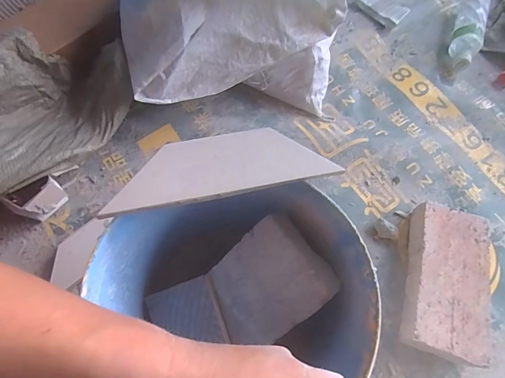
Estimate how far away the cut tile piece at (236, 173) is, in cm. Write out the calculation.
Edges: (98, 213), (344, 169)
True size ≈ 22.5 cm
Size in pixels = sqrt((344 - 98)^2 + (213 - 169)^2) = 250 px
Focal length ≈ 340 px
Depth = focal length * true size / size in pixels = 340 * 22.5 / 250 = 30.6 cm
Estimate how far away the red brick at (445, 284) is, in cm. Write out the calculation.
Edges: (456, 210), (443, 358)
True size ≈ 22.5 cm
Size in pixels = sqrt((456 - 443)^2 + (358 - 210)^2) = 149 px
Depth = focal length * true size / size in pixels = 340 * 22.5 / 149 = 51.3 cm
